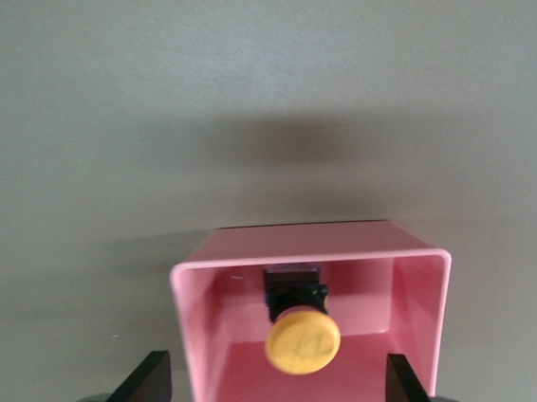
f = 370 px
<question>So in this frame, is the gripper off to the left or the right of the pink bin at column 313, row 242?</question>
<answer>Left.</answer>
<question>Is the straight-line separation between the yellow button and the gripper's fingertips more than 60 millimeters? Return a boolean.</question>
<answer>False</answer>
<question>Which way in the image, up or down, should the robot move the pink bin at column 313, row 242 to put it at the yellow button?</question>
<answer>Down.</answer>
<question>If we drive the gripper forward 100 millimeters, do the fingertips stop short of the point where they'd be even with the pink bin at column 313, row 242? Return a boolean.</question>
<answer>False</answer>
